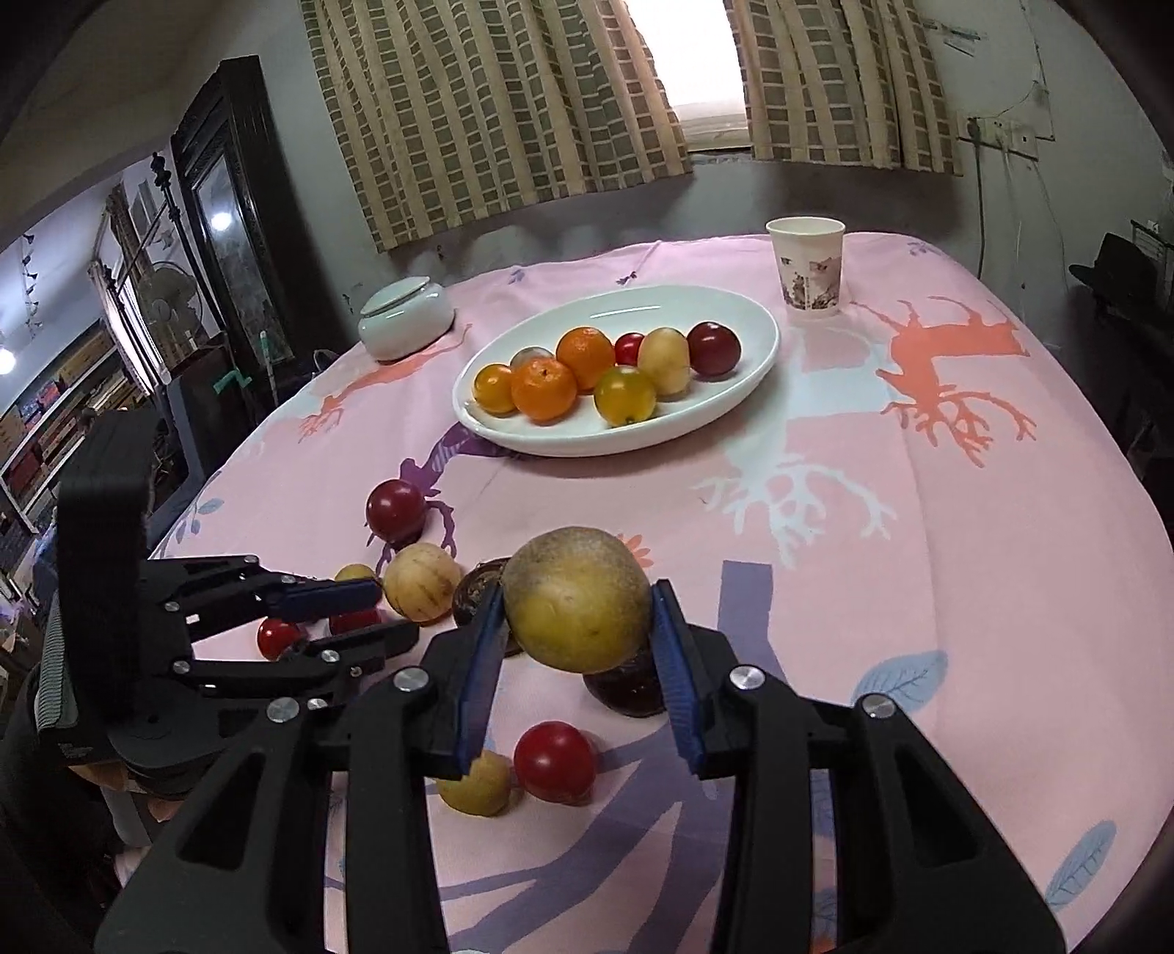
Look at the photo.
How wide does the hand have to open to take the tan-yellow round fruit, in centimeters? Approximately 3.7 cm.
Which is closest to the camera between the tan-yellow round fruit and the white lidded jar? The tan-yellow round fruit, by the look of it.
distance from camera to the paper cup, in centimeters? Looks like 31.6 cm.
